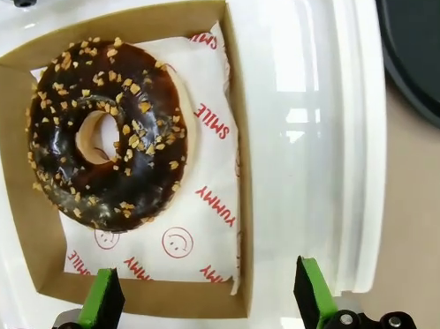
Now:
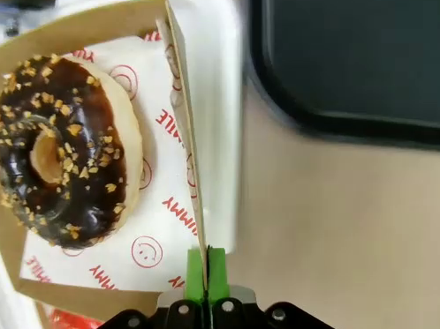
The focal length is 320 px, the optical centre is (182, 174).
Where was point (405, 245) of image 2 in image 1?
out of view
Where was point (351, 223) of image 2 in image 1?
out of view
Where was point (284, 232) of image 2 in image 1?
[413, 252]
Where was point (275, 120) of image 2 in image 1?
[408, 114]
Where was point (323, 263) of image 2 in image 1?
out of view
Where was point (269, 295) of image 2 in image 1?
hidden
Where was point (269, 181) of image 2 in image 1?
[400, 192]
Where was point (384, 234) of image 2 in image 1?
out of view
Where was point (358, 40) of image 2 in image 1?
out of view
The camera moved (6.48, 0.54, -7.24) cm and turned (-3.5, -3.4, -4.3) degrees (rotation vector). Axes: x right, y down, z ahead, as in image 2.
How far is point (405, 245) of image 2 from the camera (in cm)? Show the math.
Match in image 1: out of view, so can't triangulate
Estimated depth ≈ 18.3 cm
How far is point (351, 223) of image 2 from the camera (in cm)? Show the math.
Match in image 1: out of view, so can't triangulate
Estimated depth ≈ 19.4 cm
